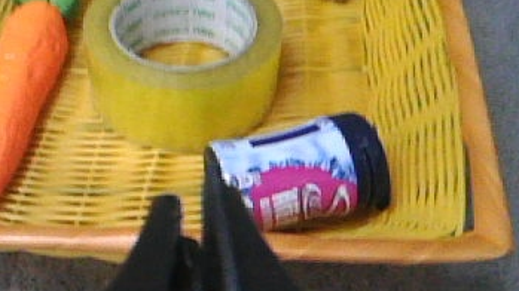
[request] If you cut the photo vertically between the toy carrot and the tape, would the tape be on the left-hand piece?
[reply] no
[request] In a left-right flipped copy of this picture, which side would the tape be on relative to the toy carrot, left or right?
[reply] left
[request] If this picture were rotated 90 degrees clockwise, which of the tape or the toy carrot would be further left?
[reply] the tape
